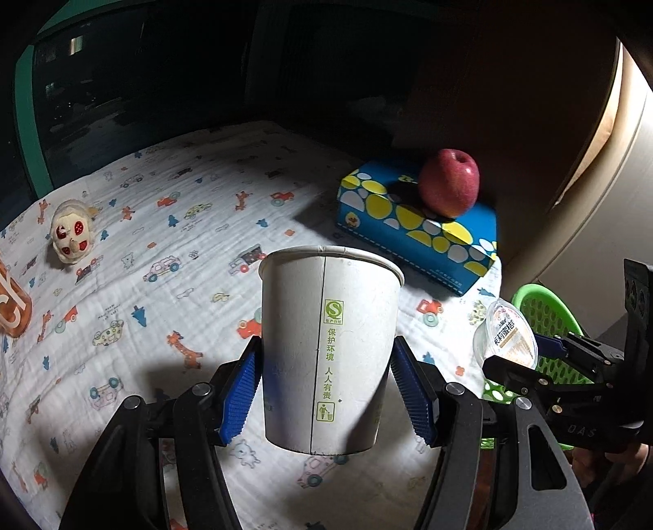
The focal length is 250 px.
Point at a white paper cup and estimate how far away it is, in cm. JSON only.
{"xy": [329, 301], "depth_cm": 9.6}
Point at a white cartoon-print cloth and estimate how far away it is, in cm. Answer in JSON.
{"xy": [162, 304], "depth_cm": 24.2}
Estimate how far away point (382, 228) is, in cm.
32.7
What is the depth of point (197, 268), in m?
0.28
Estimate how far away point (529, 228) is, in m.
0.33
